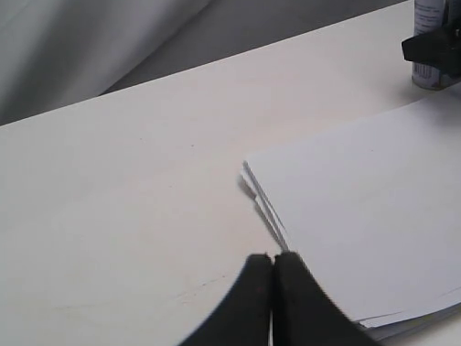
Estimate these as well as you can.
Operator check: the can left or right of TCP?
right
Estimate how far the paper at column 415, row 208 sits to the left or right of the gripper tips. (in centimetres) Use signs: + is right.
11.3
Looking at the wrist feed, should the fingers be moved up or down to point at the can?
up
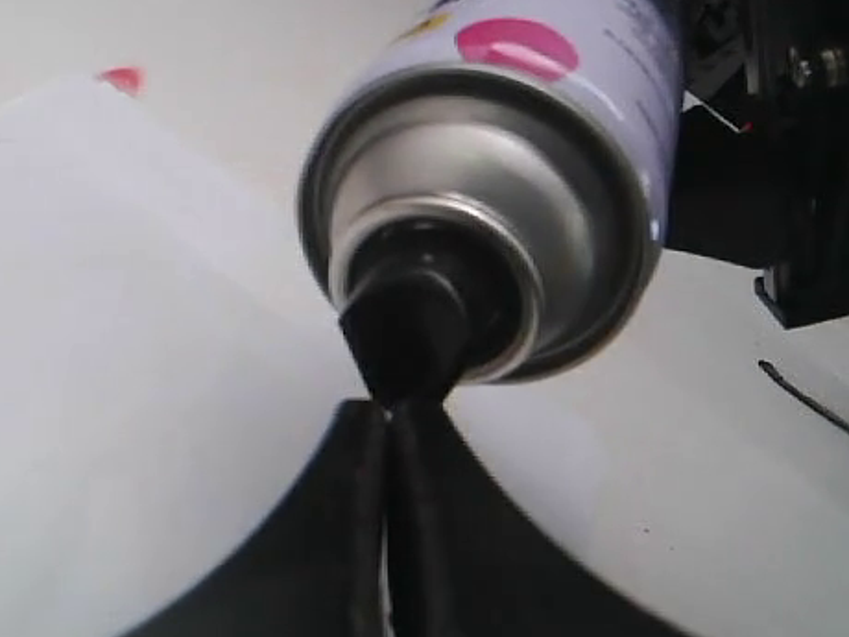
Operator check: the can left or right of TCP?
right
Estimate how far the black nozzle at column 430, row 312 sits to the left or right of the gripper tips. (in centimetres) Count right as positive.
0.5
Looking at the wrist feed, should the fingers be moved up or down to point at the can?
up
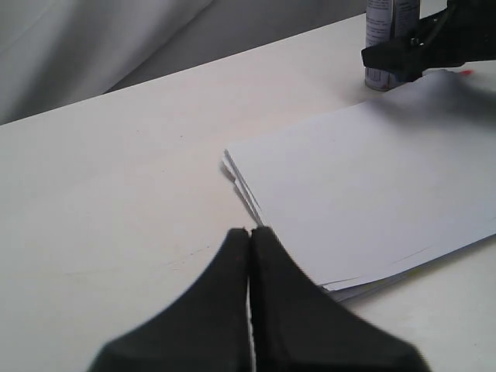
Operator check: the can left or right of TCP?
right
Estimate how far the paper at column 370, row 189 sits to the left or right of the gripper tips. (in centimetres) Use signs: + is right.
11.3
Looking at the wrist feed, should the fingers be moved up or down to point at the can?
up
